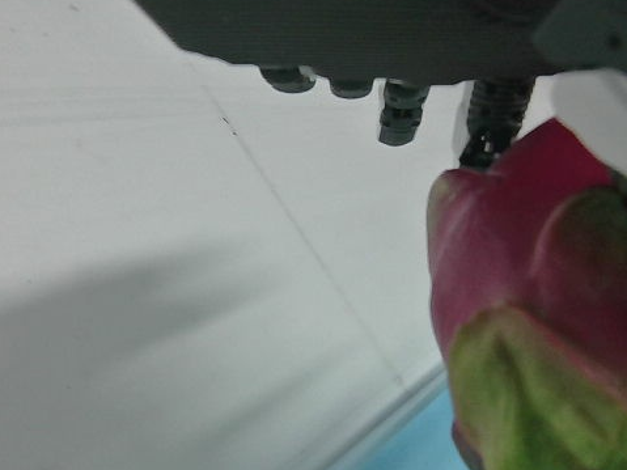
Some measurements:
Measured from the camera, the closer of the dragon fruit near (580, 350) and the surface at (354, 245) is the dragon fruit near (580, 350).
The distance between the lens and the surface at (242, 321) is 40 cm.
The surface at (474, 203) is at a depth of 12 cm.
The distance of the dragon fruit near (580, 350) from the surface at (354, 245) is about 42 cm.
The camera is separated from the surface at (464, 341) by 11 cm.
